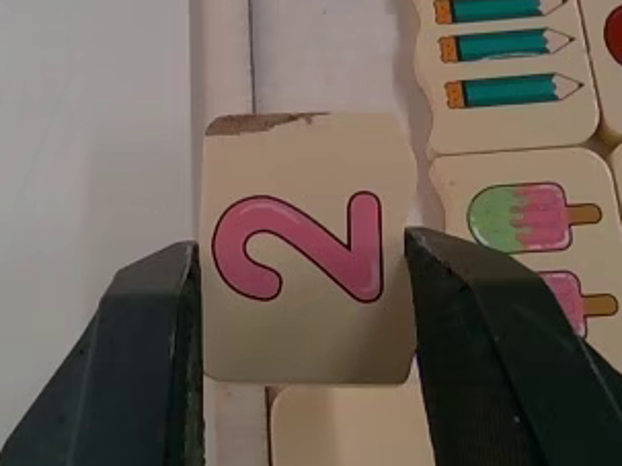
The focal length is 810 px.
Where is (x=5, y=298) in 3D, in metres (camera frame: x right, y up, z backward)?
(-0.051, -0.011, -0.131)

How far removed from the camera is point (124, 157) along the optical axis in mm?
136

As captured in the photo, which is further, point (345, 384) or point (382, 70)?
point (382, 70)

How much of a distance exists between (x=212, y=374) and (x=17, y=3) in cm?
8.8

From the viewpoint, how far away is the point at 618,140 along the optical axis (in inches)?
5.12

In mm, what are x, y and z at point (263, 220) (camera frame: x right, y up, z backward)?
(-6, 2, -100)

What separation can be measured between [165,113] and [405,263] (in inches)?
2.30

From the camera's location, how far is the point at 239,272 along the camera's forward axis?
98 millimetres

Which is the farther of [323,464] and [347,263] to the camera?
[323,464]

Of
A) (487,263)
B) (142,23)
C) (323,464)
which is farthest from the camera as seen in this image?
(142,23)

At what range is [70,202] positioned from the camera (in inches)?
5.30

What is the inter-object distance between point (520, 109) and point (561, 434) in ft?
0.249

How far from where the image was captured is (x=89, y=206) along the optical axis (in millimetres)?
134

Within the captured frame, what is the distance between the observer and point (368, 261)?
0.099 metres

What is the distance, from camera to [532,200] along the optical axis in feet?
0.420

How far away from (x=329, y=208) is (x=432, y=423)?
2.8 centimetres

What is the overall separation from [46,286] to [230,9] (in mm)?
58

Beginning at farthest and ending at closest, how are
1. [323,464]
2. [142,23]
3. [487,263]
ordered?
1. [142,23]
2. [323,464]
3. [487,263]

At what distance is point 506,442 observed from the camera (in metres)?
0.070

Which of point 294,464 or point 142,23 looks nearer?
point 294,464

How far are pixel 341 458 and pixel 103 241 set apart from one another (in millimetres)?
51

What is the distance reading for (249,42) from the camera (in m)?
0.140

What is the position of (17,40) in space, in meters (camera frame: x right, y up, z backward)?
(-0.054, 0.036, -0.143)
